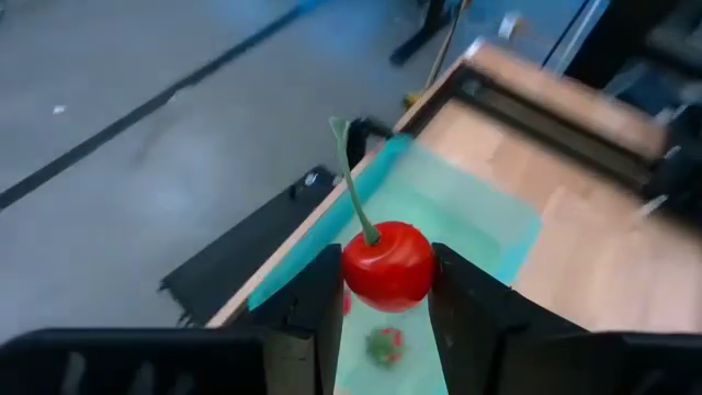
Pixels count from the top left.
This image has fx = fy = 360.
- Out of the spot at (325, 346) and the spot at (496, 31), which is closer in? Answer in JSON.
- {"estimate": "spot at (325, 346)"}
- nearer the camera? the red cherry located at (386, 263) or the spot at (511, 29)
Answer in JSON.
- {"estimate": "red cherry located at (386, 263)"}
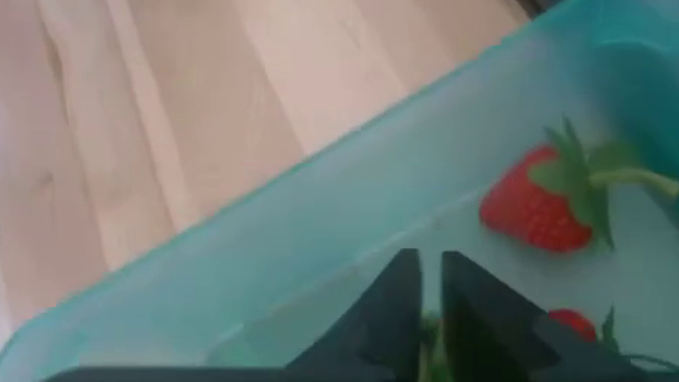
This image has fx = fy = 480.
- Out of the spot at (335, 66) and the strawberry located at (546, 206), which is closer in? Answer in JSON.
- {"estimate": "strawberry located at (546, 206)"}
- nearer the camera? the spot at (320, 250) or the spot at (487, 88)
Answer in JSON.
- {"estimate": "spot at (487, 88)"}
